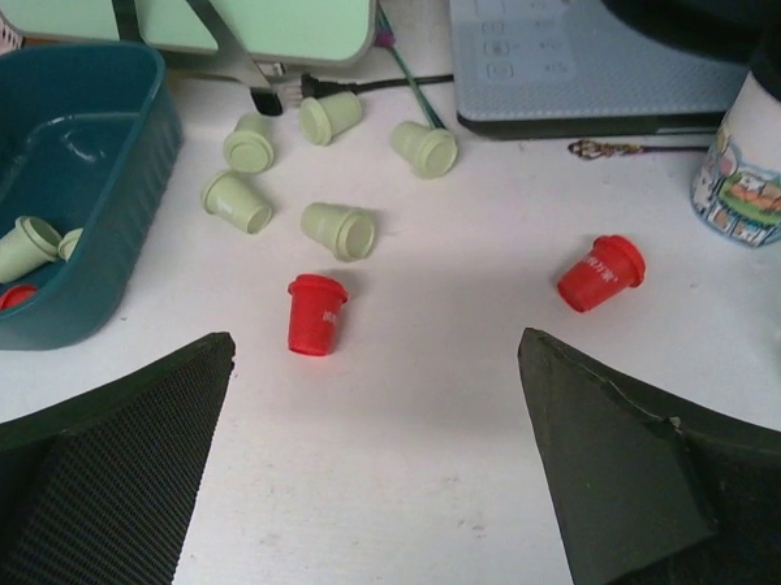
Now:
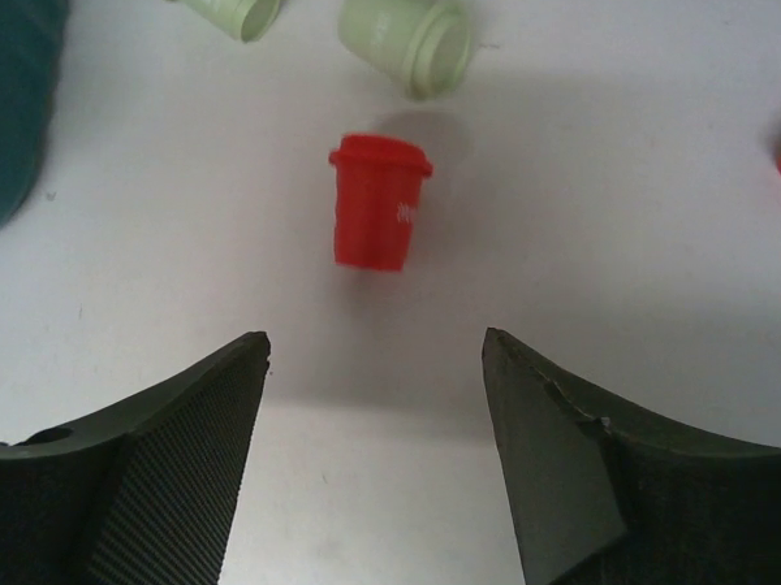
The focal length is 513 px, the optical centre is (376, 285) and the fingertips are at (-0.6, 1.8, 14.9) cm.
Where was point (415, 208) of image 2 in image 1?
[336, 316]
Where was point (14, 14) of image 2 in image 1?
[128, 221]
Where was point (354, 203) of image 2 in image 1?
[300, 312]
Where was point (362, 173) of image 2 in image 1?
[306, 294]
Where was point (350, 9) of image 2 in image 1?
[306, 215]
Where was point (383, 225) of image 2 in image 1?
[316, 324]
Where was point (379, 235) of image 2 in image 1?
[313, 330]
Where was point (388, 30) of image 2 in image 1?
[325, 224]
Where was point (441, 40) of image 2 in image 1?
[352, 227]
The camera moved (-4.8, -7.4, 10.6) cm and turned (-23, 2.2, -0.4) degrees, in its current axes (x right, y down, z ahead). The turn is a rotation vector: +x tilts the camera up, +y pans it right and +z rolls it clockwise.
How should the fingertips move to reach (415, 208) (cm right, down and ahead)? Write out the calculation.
Same point in image 1: (336, 316)
Lens distortion: small
Without the rotation = (336, 316) rotated by (23, -2.2, 0.4) degrees = (313, 102)
Parallax in y = 102 − 208 = -106 px
Pixels from centre = 102 − 285 = -183 px
Depth = (focal length × move down − pixels from centre × move ahead) ÷ parallax = (513 × (-7.4) − (-183) × 10.6) ÷ (-106) = (-3796.2 − (-1939.8)) ÷ (-106) = -1856.4 ÷ (-106) = 17.5 cm
Right of the camera = (x − centre x) × depth ÷ focal length = (415 − 376) × 17.5 ÷ 513 = 1.3 cm
Down from the camera = (y − centre y) × depth ÷ focal length = (208 − 285) × 17.5 ÷ 513 = -2.6 cm
Offset = (right, down, depth) − fingertips = (1.3, -2.6, 17.5) − (-0.6, 1.8, 14.9) = (1.9, -4.4, 2.6) cm
Would closing now pinch that exact spot? no
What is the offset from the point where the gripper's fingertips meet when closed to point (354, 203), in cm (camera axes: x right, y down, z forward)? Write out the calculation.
Same point in image 1: (300, 312)
Lens distortion: small
Without the rotation = (300, 312) rotated by (23, -2.2, 0.4) degrees = (275, 97)
Parallax in y = 97 − 203 = -106 px
Pixels from centre = 97 − 285 = -188 px
Depth = (focal length × move down − pixels from centre × move ahead) ÷ parallax = (513 × (-7.4) − (-188) × 10.6) ÷ (-106) = (-3796.2 − (-1992.8)) ÷ (-106) = -1803.4 ÷ (-106) = 17.0 cm
Right of the camera = (x − centre x) × depth ÷ focal length = (354 − 376) × 17.0 ÷ 513 = -0.7 cm
Down from the camera = (y − centre y) × depth ÷ focal length = (203 − 285) × 17.0 ÷ 513 = -2.7 cm
Offset = (right, down, depth) − fingertips = (-0.7, -2.7, 17.0) − (-0.6, 1.8, 14.9) = (-0.1, -4.5, 2.1) cm
Would closing now pinch that exact spot? no
